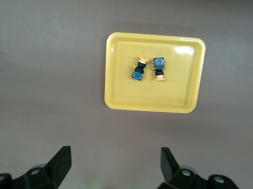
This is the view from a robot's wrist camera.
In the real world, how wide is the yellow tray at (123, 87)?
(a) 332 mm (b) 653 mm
(a) 332 mm

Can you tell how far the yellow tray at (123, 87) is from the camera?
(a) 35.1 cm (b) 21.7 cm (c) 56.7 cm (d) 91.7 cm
(c) 56.7 cm

